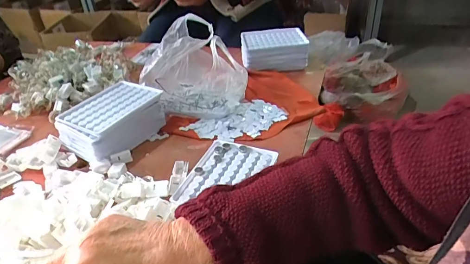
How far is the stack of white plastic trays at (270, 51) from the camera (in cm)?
72.4
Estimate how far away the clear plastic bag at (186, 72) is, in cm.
59.7
